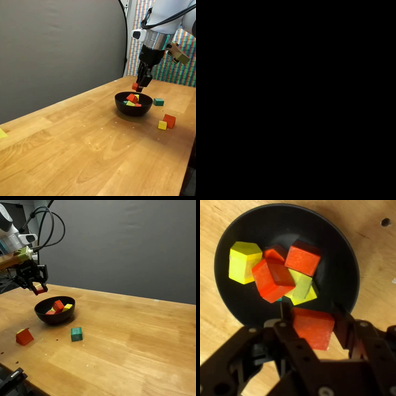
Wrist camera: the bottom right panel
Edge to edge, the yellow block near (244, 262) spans 32mm.
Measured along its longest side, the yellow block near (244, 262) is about 52mm.
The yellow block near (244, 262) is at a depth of 232mm.
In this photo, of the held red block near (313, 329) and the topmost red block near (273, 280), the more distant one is the topmost red block.
